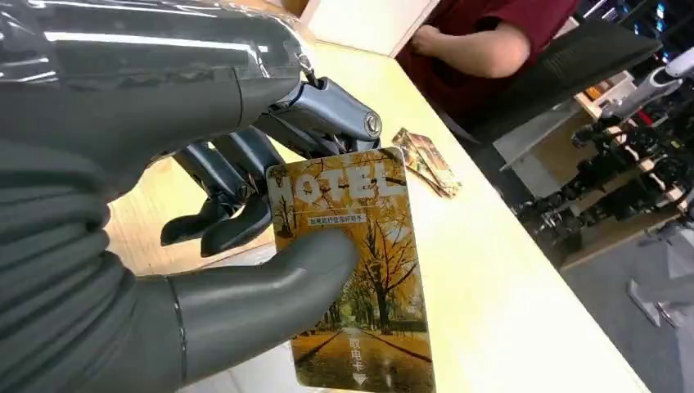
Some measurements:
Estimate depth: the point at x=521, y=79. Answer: 33.1 in
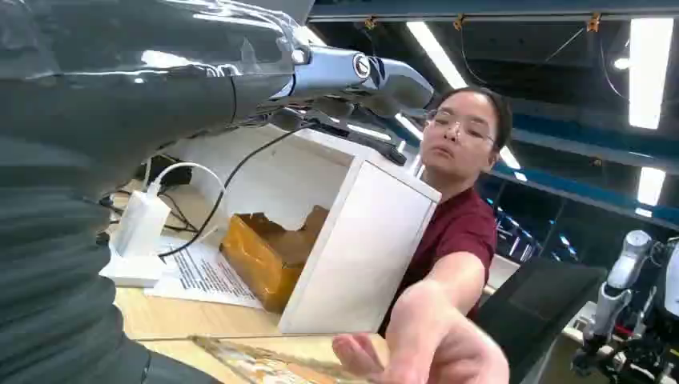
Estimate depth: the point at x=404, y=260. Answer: 22.1 in
